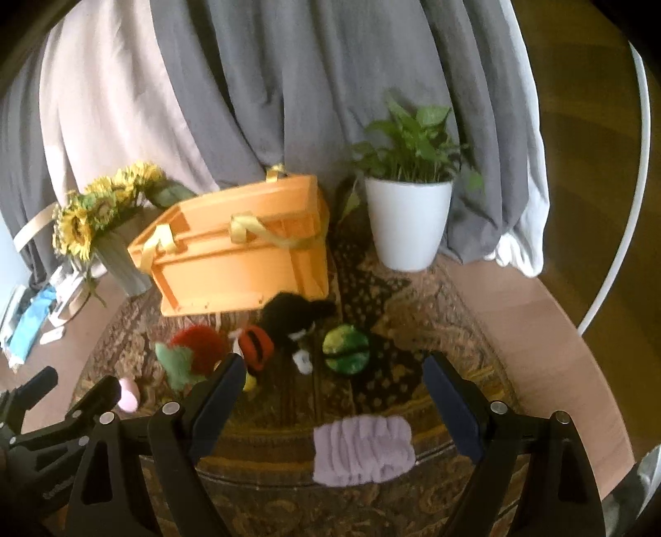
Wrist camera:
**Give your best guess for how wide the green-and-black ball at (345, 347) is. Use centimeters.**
4.7 centimeters

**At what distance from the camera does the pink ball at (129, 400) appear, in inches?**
8.8 inches

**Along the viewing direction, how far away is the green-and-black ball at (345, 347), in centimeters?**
24.7 centimeters

